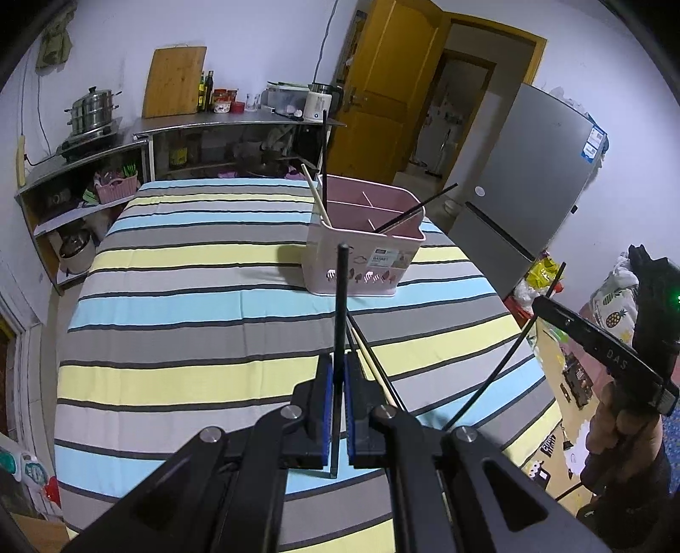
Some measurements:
### Please report the distance between the lens and the pink divided utensil caddy at (361, 250). In inches, please.
I'd say 12.9 in.

### Please tell me the depth of the striped tablecloth at (191, 306) as seen from the camera. In inches, please.
Depth: 11.6 in.

### How much distance separates the camera from the surface at (275, 392), in inches?
Roughly 10.1 in from the viewpoint.

### Not the pixel distance, the real one: how far is the pink divided utensil caddy at (361, 250) from the black chopstick at (341, 298), in inches?
The distance is about 9.1 in.

### What's the range from the camera to the yellow door at (383, 84), in inches?
It's 53.1 in away.

### Along the viewing direction, how far away is the grey fridge at (531, 178), in inches?
34.5 in from the camera.

